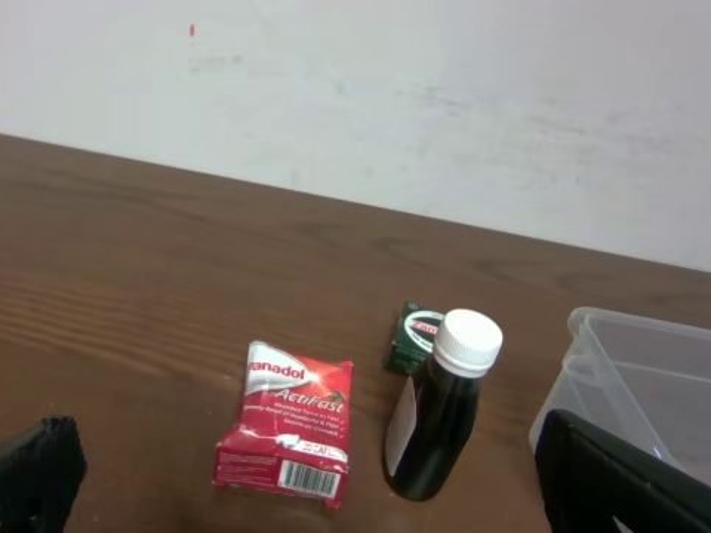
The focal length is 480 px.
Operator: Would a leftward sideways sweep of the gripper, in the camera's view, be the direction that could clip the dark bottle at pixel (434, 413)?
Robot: no
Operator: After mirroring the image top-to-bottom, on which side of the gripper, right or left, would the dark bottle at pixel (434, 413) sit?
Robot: right
